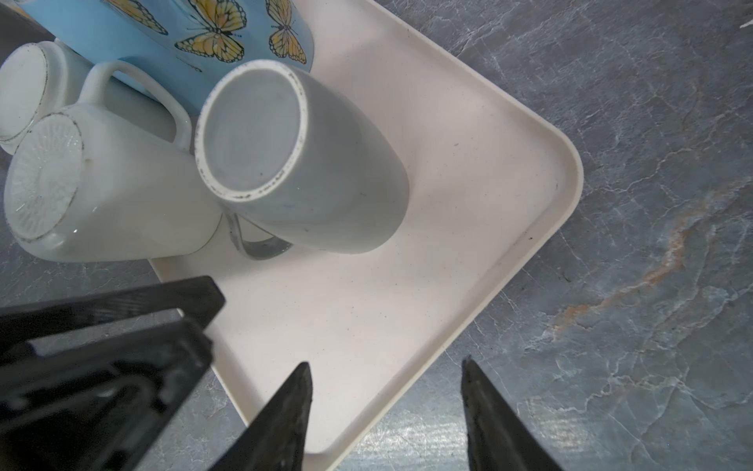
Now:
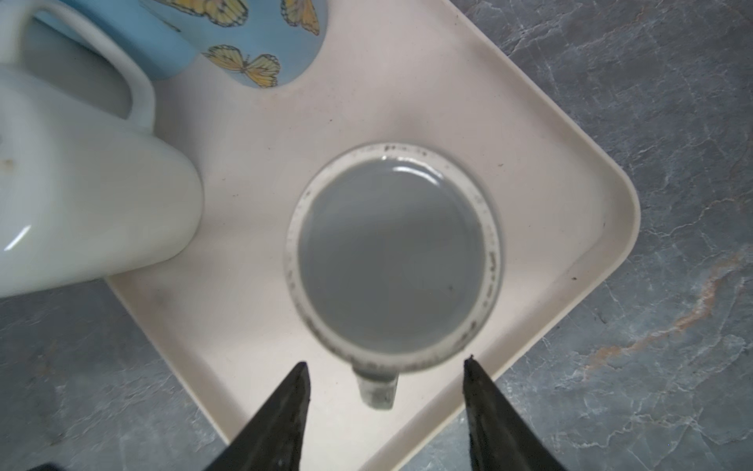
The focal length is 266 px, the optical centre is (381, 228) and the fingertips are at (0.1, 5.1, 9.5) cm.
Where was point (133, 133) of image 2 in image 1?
[172, 150]
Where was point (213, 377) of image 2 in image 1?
[235, 360]
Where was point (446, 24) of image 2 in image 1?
[403, 39]
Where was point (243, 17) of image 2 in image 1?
[241, 53]
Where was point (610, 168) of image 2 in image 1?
[553, 133]
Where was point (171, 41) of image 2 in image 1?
[196, 79]
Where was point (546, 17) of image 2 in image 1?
[489, 19]
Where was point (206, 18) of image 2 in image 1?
[215, 57]
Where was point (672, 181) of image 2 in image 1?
[622, 140]
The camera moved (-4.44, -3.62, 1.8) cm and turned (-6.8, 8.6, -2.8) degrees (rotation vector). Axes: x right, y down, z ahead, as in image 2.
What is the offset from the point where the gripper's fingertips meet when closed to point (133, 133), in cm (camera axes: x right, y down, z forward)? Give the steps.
In image 1: (172, 150)
Lens distortion: small
With the camera's turn undone = (172, 150) rotated by (6.8, -8.6, 2.8) degrees = (90, 86)
Parallax in y = 86 - 133 = -47 px
Pixels from centre = 86 - 228 = -142 px
Depth = (focal length * move down - pixels from centre * move ahead) / parallax = (266 * (-3.62) - (-142) * 1.8) / (-47) = (-962.92 - (-255.6)) / (-47) = -707.32 / (-47) = 15.0 cm
Right of the camera: about -14.1 cm
Down from the camera: about -5.0 cm
Offset = (right, down, depth) - fingertips = (-14.1, -5.0, 15.0) - (0.1, 5.1, 9.5) = (-14.2, -10.1, 5.5) cm
Would closing now pinch that exact spot? no
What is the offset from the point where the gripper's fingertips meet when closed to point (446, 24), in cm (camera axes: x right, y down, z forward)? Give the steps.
In image 1: (403, 39)
Lens distortion: small
With the camera's turn undone = (403, 39) rotated by (6.8, -8.6, 2.8) degrees = (374, -12)
Parallax in x = 374 - 446 = -72 px
Pixels from centre = 374 - 381 = -7 px
Depth = (focal length * move right - pixels from centre * move ahead) / parallax = (266 * (-4.44) - (-7) * 1.8) / (-72) = (-1181.04 - (-12.6)) / (-72) = -1168.44 / (-72) = 16.2 cm
Right of the camera: about 3.9 cm
Down from the camera: about -11.6 cm
Offset = (right, down, depth) - fingertips = (3.9, -11.6, 16.2) - (0.1, 5.1, 9.5) = (3.8, -16.7, 6.7) cm
Would closing now pinch that exact spot? no
